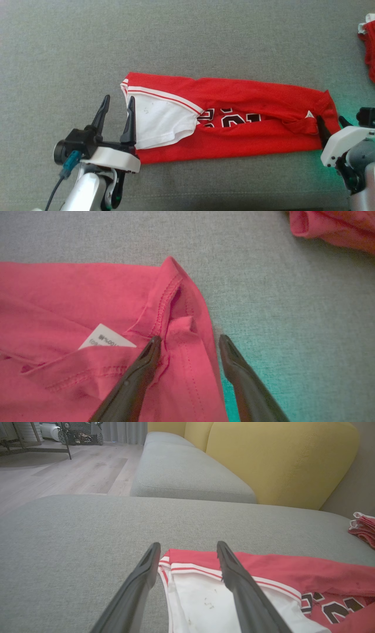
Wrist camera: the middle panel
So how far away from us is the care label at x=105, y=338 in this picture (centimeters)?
9 cm
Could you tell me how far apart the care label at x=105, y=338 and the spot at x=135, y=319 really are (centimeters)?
2 cm
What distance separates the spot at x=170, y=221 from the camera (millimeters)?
129 mm
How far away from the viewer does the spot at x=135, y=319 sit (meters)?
0.10 m
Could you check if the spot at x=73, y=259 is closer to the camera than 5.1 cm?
No
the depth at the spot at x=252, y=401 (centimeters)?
6 cm
